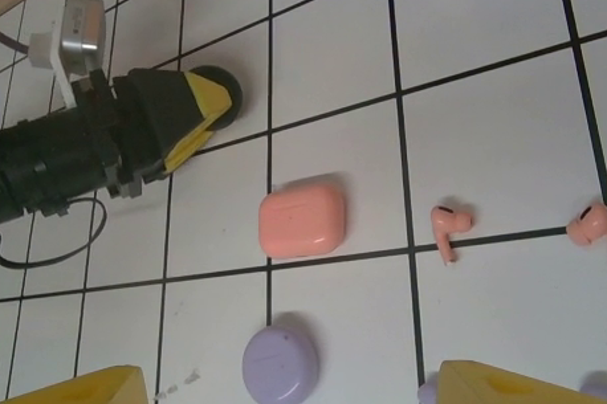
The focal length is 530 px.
How big is the gap between the gripper tips and the pink case at (301,219)? 23.2 cm
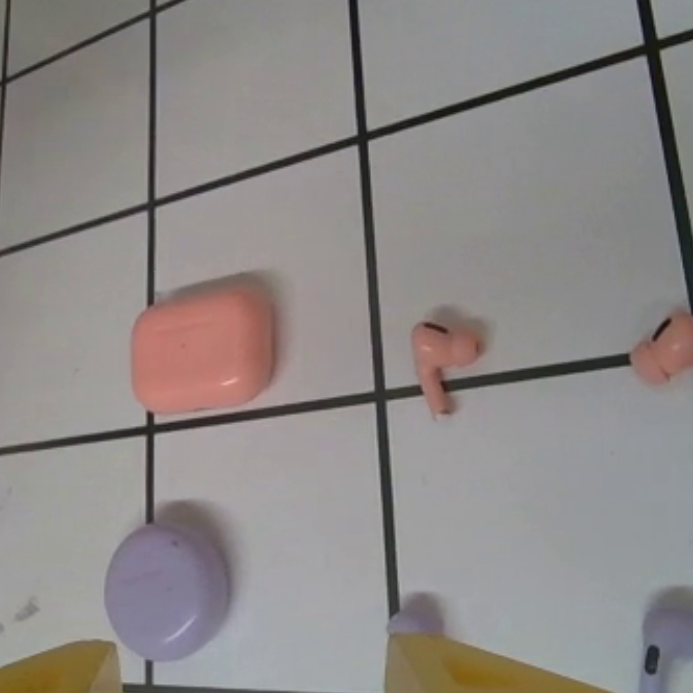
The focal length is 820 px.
How big is the gap between the gripper tips and the pink case at (204,342)? 21.8 cm
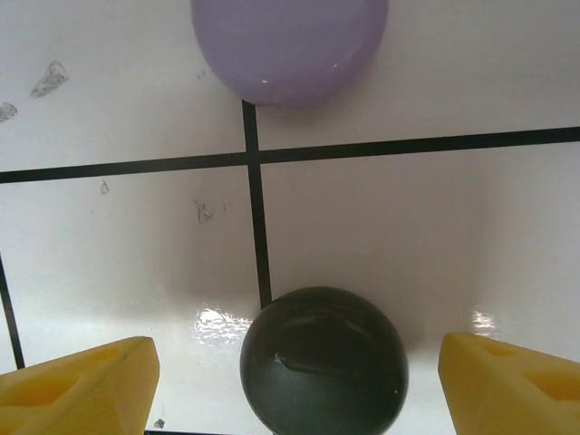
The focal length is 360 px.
How big is the gap between the gripper tips and the small lilac plastic charging case at (286,53)? 7.5 cm
